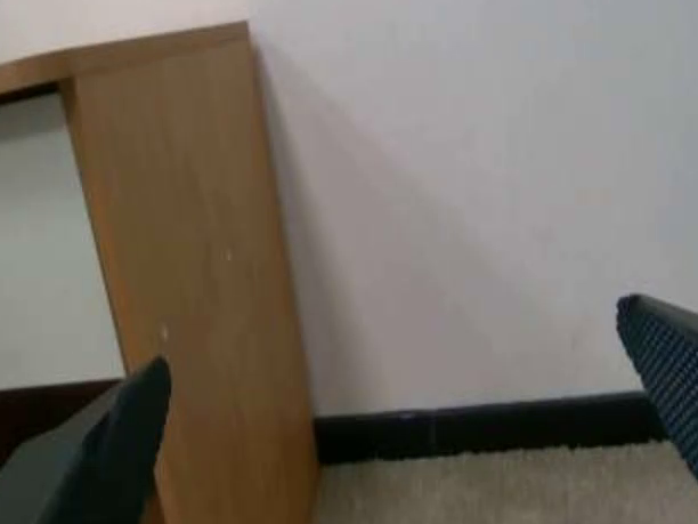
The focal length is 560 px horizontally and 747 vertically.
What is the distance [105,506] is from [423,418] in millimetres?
650

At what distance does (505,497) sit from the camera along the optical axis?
662 millimetres

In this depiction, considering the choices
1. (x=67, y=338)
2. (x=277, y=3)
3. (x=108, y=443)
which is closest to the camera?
(x=108, y=443)

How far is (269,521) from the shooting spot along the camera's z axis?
577 millimetres

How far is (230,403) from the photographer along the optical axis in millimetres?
509

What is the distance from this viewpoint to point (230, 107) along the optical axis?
55.3 cm

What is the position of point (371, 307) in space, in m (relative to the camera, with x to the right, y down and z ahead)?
(0.028, 0.043, 0.693)

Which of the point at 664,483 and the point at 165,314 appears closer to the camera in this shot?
the point at 165,314

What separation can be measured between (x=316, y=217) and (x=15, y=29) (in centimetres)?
40.8

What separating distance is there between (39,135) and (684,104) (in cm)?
58.9

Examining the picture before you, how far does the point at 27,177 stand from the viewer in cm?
35.1

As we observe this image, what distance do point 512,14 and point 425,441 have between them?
1.332ft

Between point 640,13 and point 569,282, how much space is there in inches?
8.98

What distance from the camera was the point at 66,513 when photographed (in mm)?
88

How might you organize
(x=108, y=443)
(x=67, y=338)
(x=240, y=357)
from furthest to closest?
(x=240, y=357), (x=67, y=338), (x=108, y=443)

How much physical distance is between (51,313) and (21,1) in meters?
0.435

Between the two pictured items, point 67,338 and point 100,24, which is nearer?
point 67,338

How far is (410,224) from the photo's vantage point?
655mm

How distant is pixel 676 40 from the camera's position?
1.813ft

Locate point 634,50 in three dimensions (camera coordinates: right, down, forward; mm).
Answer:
(294, -163, 562)

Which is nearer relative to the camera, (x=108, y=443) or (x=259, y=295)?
(x=108, y=443)

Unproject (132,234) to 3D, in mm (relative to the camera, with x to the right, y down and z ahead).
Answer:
(-147, -14, 381)

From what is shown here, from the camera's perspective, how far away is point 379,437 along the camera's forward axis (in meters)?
0.739
